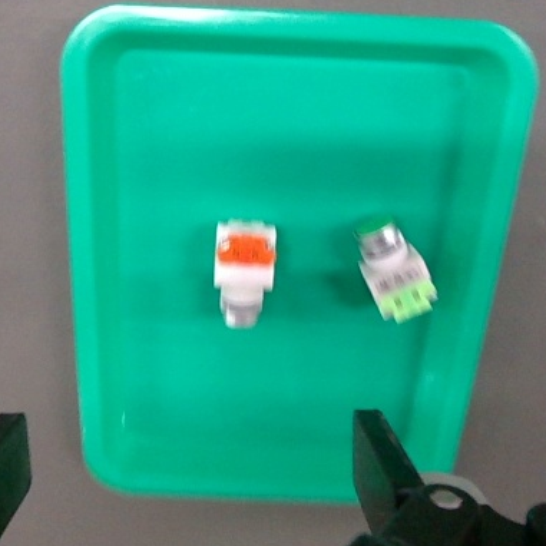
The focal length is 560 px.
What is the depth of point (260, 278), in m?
0.345
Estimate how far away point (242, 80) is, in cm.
33.1
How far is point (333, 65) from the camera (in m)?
0.328
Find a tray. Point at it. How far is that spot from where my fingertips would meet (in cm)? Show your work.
Where the fingertips would meet: at (193, 448), depth ≈ 16.4 cm
Tray: at (152, 146), depth ≈ 34.5 cm
Forward = object depth − fingertip depth = 34.5 − 16.4 = 18.1 cm
Right of the fingertips ≈ -3.6 cm
Down from the fingertips ≈ -11.9 cm
Distance = √(forward² + right² + down²) = √(18.1² + (-3.6)² + (-11.9)²) = 22.0 cm
